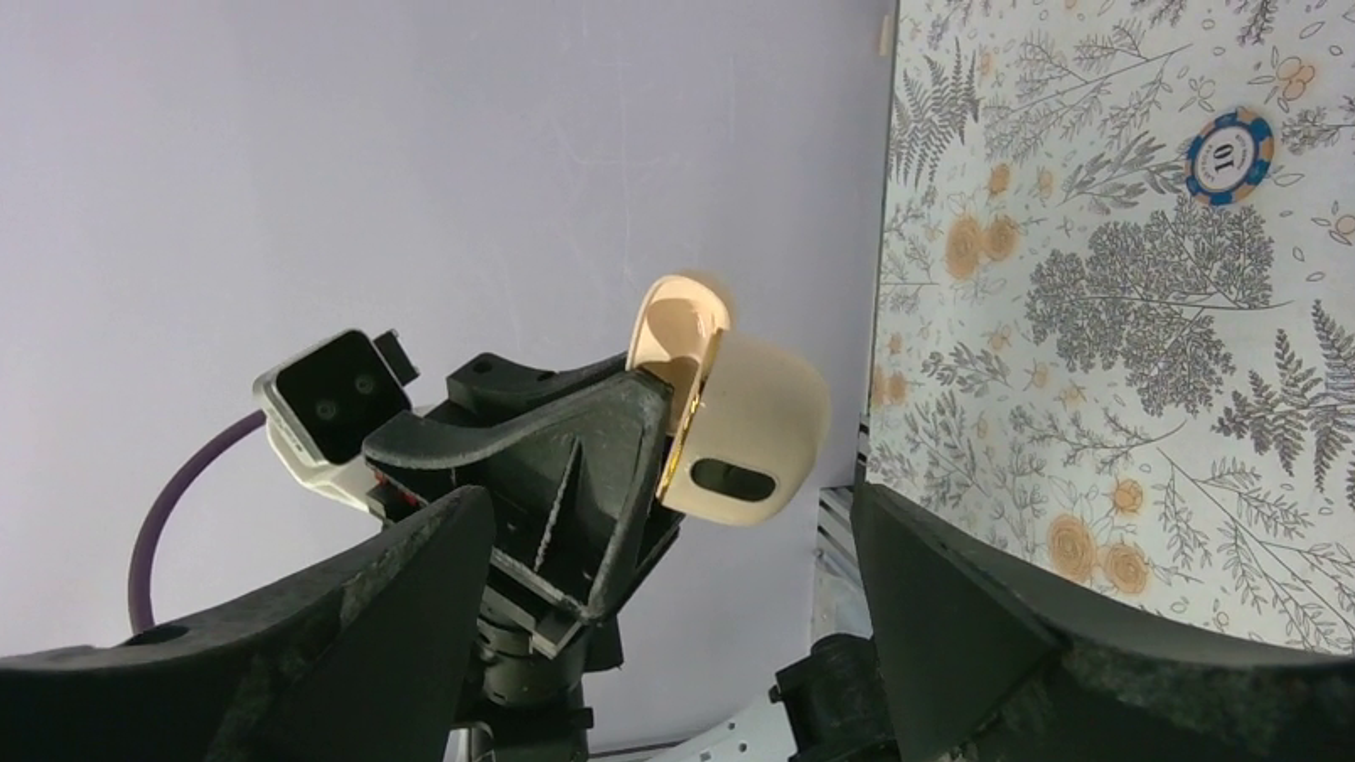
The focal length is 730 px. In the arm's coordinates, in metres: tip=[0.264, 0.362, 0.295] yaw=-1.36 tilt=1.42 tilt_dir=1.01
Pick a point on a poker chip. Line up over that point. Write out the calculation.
Poker chip: at (1232, 147)
Where the gripper would land: right of the picture
Offset right in the picture ≈ -0.133 m
Offset up in the picture ≈ 0.113 m
Picture right, in the arm's axes = (cos(yaw), sin(yaw)) = (cos(-1.36), sin(-1.36)) = (0.209, -0.978)
Picture up, in the arm's axes = (-sin(yaw), cos(yaw)) = (0.978, 0.209)
Move = offset right × picture right + offset up × picture up = -0.133 × (0.209, -0.978) + 0.113 × (0.978, 0.209) = (0.083, 0.154) m
New position = tip + move = (0.264, 0.362) + (0.083, 0.154) = (0.347, 0.516) m
Length of the move = √(0.083² + 0.154²) = 0.175 m
Lined up already (within 0.02 m)? 0.175 ≥ 0.02, so no
